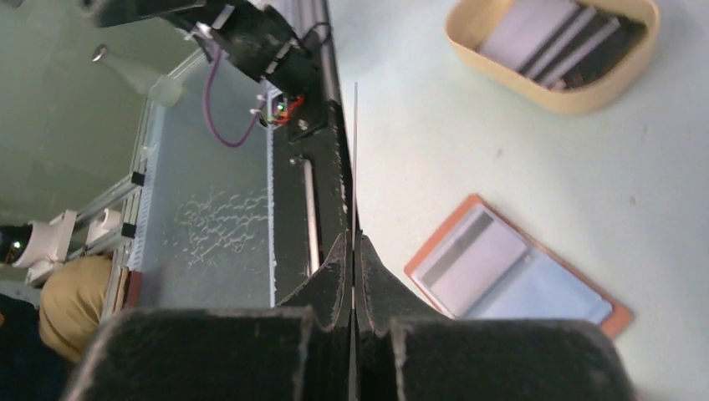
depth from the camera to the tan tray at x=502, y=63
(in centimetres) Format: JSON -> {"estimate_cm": 36.0}
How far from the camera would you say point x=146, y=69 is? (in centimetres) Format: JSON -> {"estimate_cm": 77.8}
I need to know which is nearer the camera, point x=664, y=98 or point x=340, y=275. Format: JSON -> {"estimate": "point x=340, y=275"}
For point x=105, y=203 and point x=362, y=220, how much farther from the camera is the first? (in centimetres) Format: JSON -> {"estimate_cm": 39.5}
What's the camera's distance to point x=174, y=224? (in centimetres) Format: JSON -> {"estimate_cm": 64.5}
